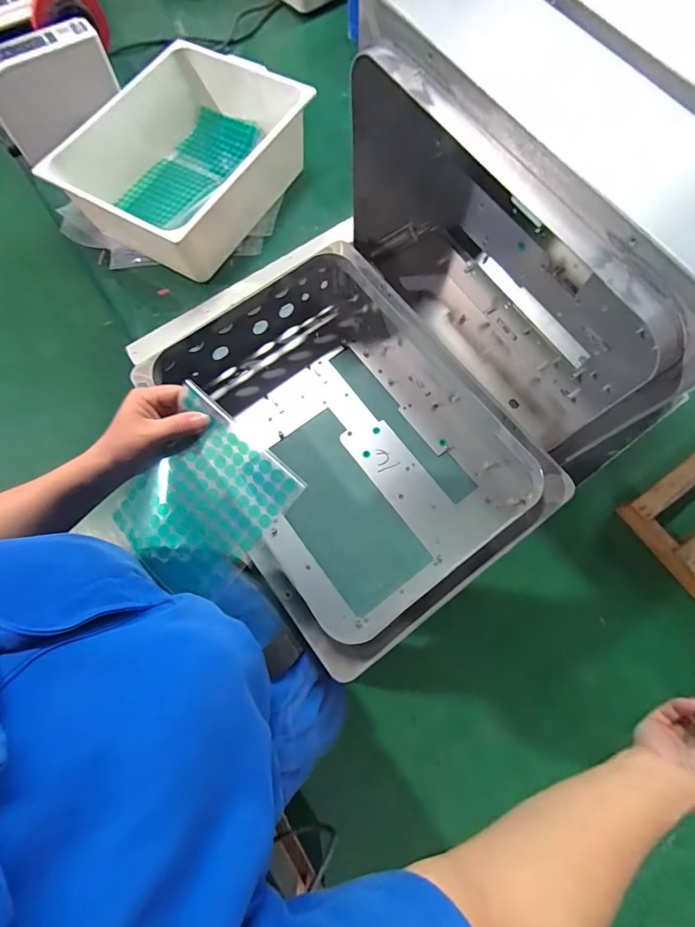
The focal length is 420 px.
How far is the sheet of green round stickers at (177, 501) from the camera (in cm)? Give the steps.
Edges: (192, 382), (78, 533)
Actual size: about 16.5 cm
Size in pixels = sqrt((192 - 78)^2 + (533 - 382)^2) = 189 px
Distance from the camera = focal length * actual size / size in pixels = 420 * 16.5 / 189 = 36.7 cm
